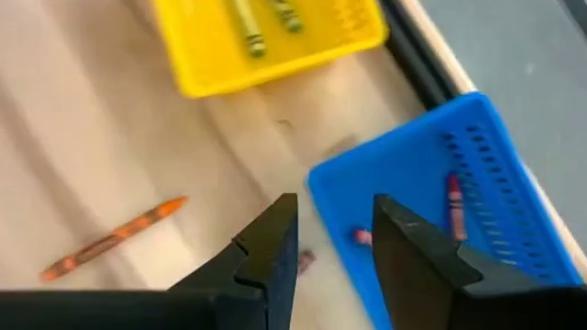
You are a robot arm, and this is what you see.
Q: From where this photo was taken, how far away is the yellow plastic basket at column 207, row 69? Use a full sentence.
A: The yellow plastic basket at column 207, row 69 sits 24 cm from the camera.
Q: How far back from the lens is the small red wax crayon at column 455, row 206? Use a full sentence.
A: The range from the camera to the small red wax crayon at column 455, row 206 is 25 cm.
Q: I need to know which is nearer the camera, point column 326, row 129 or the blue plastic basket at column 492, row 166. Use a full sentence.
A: Depth-wise, of point column 326, row 129 and the blue plastic basket at column 492, row 166, the nearer is the blue plastic basket at column 492, row 166.
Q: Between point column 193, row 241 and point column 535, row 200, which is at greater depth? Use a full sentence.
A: Given point column 193, row 241 and point column 535, row 200, the farther one from the lens is point column 193, row 241.
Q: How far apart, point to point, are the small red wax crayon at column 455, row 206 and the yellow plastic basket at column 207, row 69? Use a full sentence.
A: The Euclidean distance from the small red wax crayon at column 455, row 206 to the yellow plastic basket at column 207, row 69 measures 19 cm.
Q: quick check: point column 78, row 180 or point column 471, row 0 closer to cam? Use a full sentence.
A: Of point column 471, row 0 and point column 78, row 180, the one nearer the lens is point column 78, row 180.
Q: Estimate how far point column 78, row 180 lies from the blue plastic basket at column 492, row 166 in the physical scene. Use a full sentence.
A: A string stretched from the blue plastic basket at column 492, row 166 to point column 78, row 180 would measure 25 cm.
